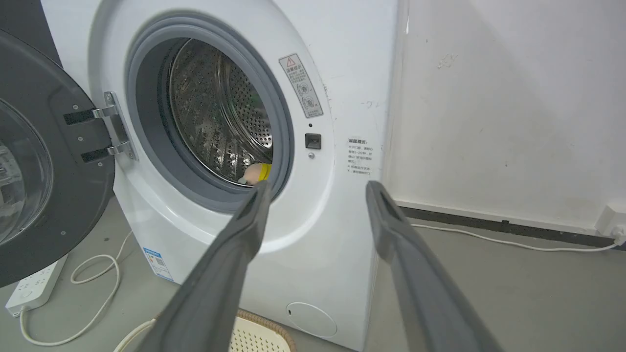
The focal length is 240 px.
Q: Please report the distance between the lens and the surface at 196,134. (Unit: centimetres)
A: 59 centimetres
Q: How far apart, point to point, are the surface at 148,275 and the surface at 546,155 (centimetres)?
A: 126 centimetres
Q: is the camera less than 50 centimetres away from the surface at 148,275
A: nope
